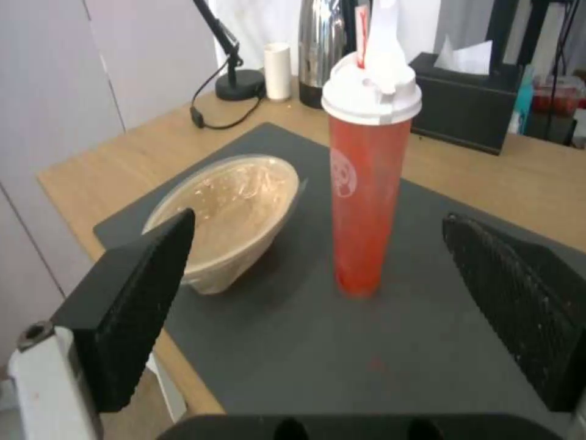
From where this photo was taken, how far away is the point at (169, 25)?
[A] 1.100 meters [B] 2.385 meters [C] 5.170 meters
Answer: A
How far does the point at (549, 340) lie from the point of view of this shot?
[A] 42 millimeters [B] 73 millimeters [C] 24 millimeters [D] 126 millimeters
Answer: B
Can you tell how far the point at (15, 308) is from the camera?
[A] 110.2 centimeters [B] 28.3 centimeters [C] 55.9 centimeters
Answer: A
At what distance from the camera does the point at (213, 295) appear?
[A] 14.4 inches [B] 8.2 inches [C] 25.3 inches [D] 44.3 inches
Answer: A
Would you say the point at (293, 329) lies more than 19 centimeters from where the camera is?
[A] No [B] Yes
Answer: B
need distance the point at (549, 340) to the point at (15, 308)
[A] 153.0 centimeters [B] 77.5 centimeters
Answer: A
